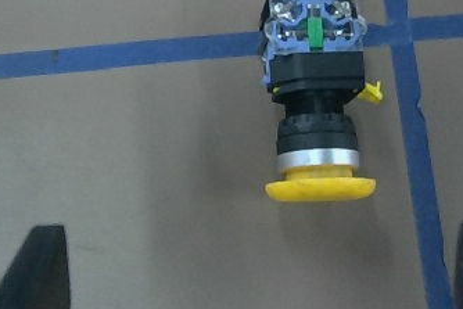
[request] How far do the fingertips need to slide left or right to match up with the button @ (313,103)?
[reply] right: 2.2 centimetres
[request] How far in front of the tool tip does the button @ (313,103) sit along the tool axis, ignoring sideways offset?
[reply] 7.6 centimetres
